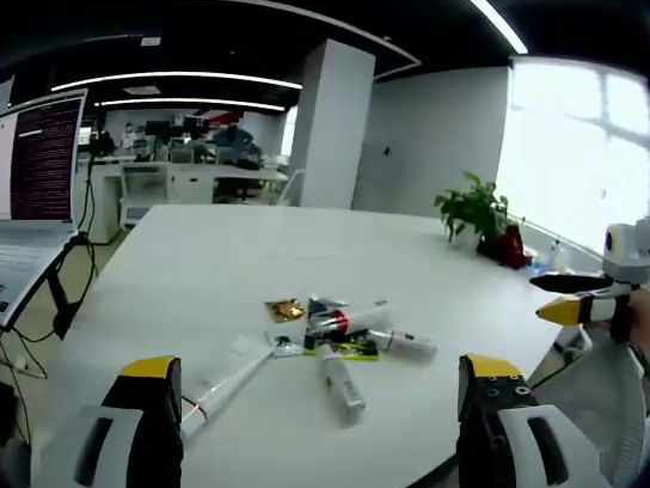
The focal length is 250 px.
- Please report the distance between the lens and pixel <371, 132>. Round it.
- 3.8 metres
- What distance is pixel <511, 355> from the camera at? Round it.
- 0.4 metres
- I want the depth gap: how far behind pixel <372, 438> is pixel <249, 239>? Round it.
- 0.5 metres
- What's the length of the vector from pixel <249, 239> to pixel <384, 146>? Round it.
- 3.4 metres
- What distance separates pixel <525, 193> from the camera? Round it.
- 1.9 metres
- From where this photo was taken, how far away is pixel <114, 244>? Round it.
- 2.0 metres
- Distance of pixel <384, 146> from the lens? Round it.
- 3.6 metres
- how far apart pixel <511, 355> and pixel <525, 193>
Round it.
- 2.3 metres
